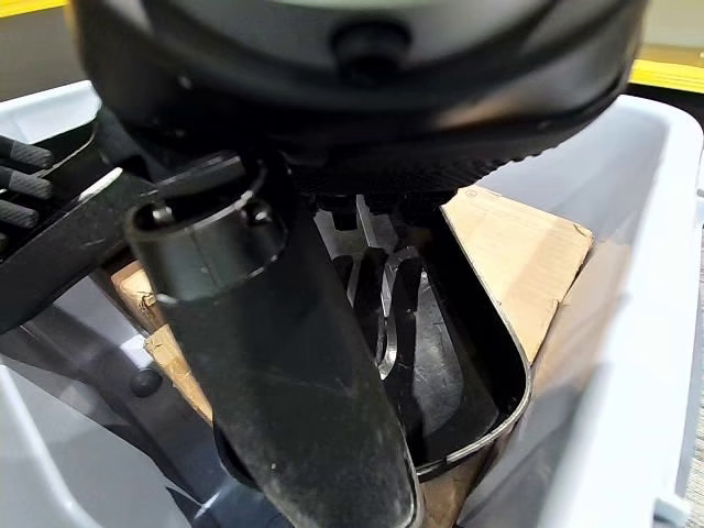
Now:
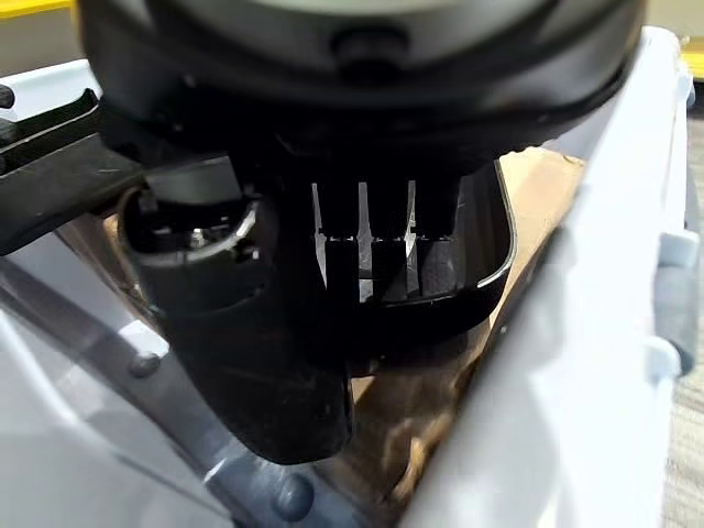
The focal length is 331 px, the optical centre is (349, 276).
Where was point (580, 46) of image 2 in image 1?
on the gripper
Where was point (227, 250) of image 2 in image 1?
moved
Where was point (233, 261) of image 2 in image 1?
on the gripper
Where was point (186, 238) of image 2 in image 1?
on the gripper
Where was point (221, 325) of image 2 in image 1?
on the gripper
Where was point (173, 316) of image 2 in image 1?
on the gripper
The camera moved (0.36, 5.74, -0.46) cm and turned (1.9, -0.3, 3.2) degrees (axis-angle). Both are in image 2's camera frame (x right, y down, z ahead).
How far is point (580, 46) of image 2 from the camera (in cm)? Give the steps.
In image 1: it moves with the camera, so can't triangulate
Depth by eye ≈ 4.0 cm
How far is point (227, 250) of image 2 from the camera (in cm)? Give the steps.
In image 1: it moved, so can't triangulate
Depth by eye ≈ 5.6 cm
